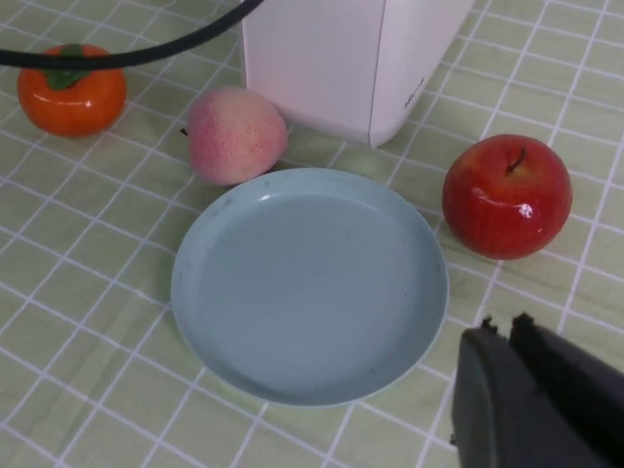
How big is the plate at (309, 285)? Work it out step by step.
Actual size: about 18.6 cm
Edges: (171, 279), (447, 295)
Apparent size = sqrt((447 - 171)^2 + (295 - 279)^2) = 276 px
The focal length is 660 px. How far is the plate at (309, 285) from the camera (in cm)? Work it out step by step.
Distance = focal length * actual size / apparent size = 660 * 18.6 / 276 = 44.5 cm
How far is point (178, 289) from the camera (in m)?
0.46
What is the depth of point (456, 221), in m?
0.44
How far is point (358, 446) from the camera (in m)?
0.40
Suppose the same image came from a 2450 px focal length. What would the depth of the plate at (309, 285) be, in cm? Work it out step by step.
Distance = focal length * actual size / apparent size = 2450 * 18.6 / 276 = 165.1 cm
